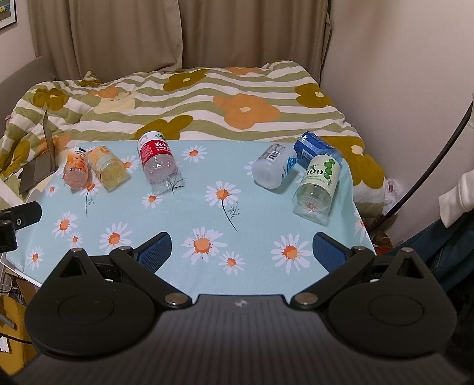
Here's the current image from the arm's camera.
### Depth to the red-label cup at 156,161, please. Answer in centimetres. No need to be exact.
36 centimetres

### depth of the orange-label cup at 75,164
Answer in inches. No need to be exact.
14 inches

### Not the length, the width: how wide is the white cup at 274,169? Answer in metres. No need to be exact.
0.06 metres

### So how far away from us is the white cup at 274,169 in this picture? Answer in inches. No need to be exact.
14 inches

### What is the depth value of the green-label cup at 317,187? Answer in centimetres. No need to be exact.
33 centimetres

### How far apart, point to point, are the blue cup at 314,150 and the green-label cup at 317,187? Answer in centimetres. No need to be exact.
10 centimetres

